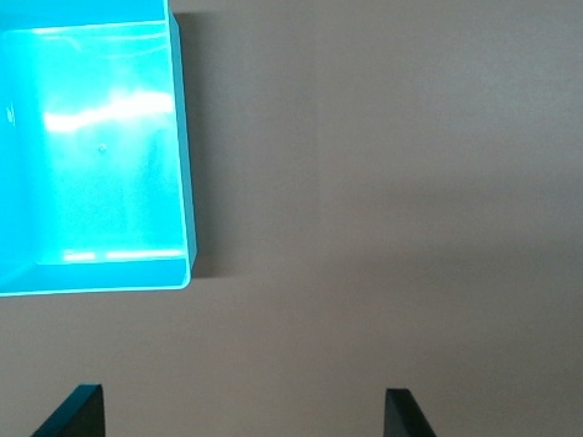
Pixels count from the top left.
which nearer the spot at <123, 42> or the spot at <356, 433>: The spot at <123, 42>
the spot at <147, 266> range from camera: 0.612 metres
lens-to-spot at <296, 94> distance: 0.600 metres
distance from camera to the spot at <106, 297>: 0.636 metres
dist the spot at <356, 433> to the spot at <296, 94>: 0.479 metres
